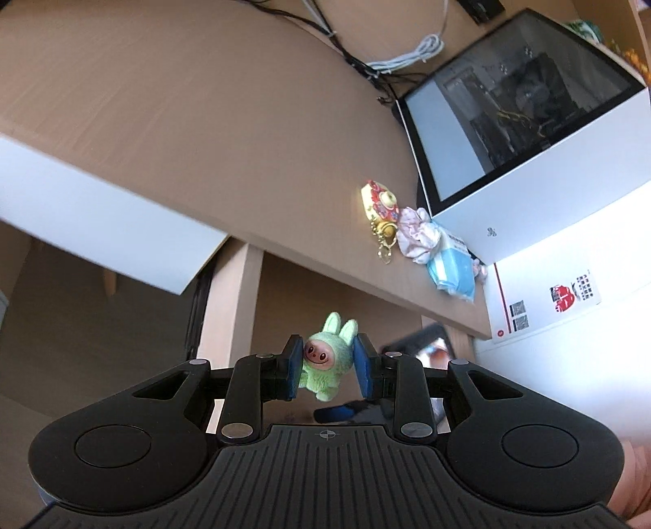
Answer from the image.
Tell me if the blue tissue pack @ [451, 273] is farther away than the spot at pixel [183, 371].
yes
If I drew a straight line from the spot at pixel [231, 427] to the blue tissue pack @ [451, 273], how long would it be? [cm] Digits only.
39
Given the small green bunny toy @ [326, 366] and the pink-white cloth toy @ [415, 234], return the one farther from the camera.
pink-white cloth toy
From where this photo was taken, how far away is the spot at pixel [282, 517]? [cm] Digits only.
4
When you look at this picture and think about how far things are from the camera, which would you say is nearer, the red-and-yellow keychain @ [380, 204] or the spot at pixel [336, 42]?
red-and-yellow keychain @ [380, 204]
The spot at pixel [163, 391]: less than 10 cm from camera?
yes
